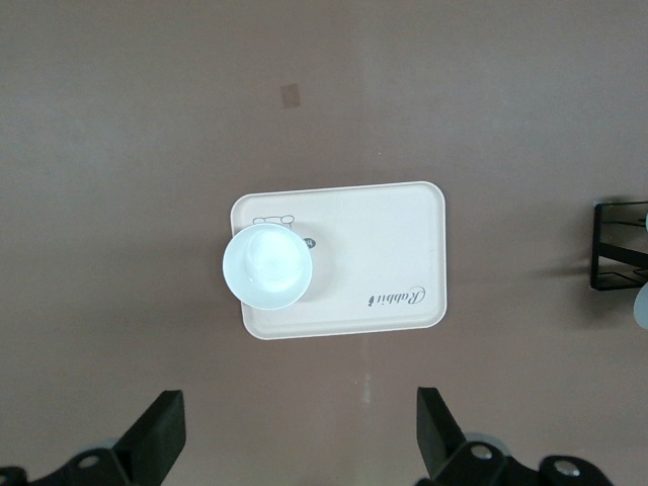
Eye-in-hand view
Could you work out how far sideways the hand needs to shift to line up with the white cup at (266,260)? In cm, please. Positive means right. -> -7.7
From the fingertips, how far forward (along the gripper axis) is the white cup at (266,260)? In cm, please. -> 40.3
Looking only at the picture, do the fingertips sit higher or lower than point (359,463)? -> higher
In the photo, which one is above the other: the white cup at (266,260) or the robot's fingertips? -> the white cup at (266,260)
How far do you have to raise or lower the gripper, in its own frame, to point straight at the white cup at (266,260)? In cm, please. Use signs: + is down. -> -0.8
